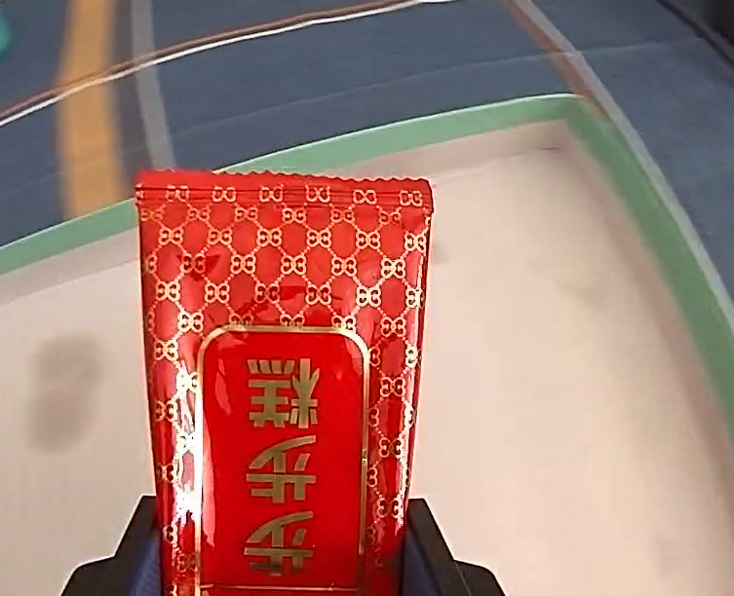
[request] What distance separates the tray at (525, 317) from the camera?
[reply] Depth: 20.5 centimetres.
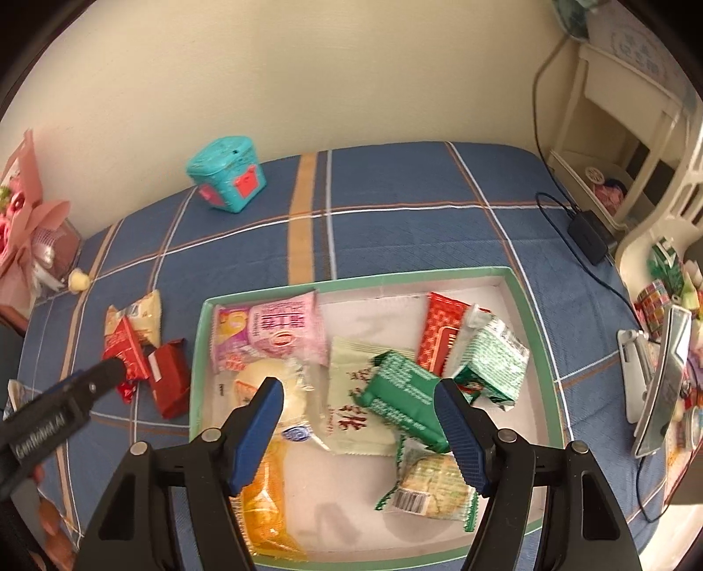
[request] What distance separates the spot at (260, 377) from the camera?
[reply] Depth: 16.7 centimetres.
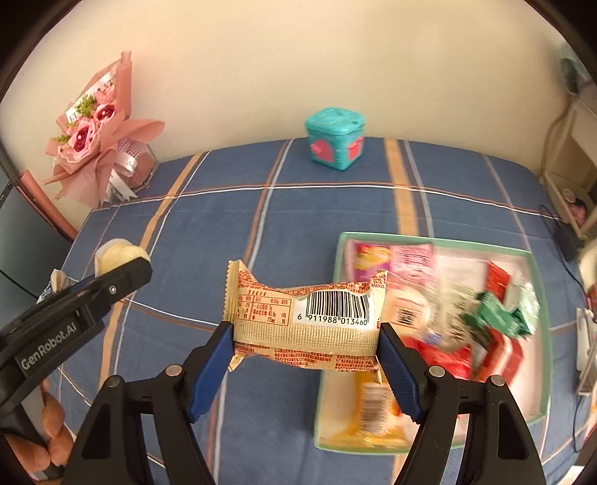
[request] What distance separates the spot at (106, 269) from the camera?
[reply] Depth: 11.3 centimetres.
